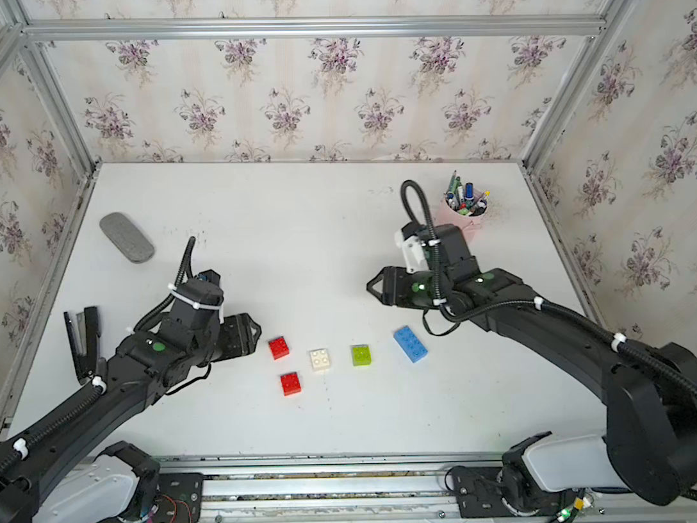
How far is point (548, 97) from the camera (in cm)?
113.2
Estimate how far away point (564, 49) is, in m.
1.029
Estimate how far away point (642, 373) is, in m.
0.438
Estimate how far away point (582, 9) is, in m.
0.964
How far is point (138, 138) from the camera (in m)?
1.195
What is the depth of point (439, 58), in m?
1.053
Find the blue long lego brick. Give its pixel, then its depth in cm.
(414, 348), 89.5 cm
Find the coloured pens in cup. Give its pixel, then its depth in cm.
(460, 197), 102.6 cm
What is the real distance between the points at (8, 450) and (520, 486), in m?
0.638
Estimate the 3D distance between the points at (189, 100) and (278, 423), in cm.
73.5
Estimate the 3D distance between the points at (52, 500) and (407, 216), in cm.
61.1
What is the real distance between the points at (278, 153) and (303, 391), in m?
0.612
